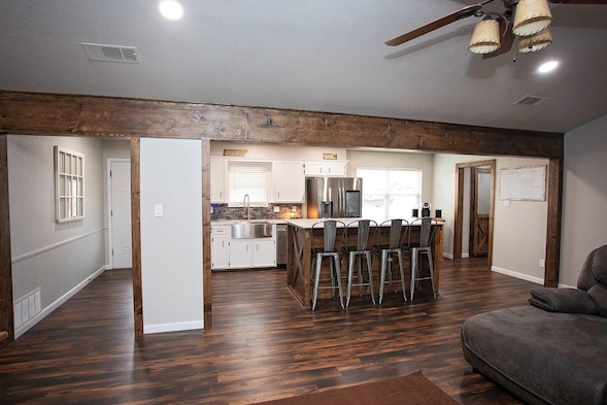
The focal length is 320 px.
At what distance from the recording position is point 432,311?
155 inches

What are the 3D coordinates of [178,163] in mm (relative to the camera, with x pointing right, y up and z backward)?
(-1297, 406, -3286)

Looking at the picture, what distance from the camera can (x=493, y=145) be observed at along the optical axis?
15.2ft

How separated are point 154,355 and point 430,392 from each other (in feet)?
7.53

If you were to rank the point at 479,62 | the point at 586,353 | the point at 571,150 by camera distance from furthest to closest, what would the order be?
the point at 571,150 > the point at 479,62 > the point at 586,353

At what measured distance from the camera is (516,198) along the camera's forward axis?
5721 mm

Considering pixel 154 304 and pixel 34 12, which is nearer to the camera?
pixel 34 12

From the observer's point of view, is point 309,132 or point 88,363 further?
point 309,132

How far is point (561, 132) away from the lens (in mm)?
5009

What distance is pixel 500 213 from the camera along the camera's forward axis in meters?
6.04

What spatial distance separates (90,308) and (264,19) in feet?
12.8

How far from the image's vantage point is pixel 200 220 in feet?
11.0

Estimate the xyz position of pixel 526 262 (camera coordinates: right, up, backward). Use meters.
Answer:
(3.82, -1.03, -5.56)

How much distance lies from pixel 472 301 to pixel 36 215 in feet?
18.0

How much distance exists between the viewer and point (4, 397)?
2.20 meters

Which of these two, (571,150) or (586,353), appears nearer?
(586,353)

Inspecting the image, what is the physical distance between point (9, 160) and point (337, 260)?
12.0ft

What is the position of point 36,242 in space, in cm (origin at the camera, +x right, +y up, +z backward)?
(-303, -46, -354)

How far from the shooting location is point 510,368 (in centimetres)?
225

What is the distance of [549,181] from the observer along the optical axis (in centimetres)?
516

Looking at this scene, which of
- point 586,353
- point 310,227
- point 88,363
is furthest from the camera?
point 310,227

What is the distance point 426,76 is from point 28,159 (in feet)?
14.2

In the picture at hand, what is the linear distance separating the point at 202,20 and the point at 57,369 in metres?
2.98
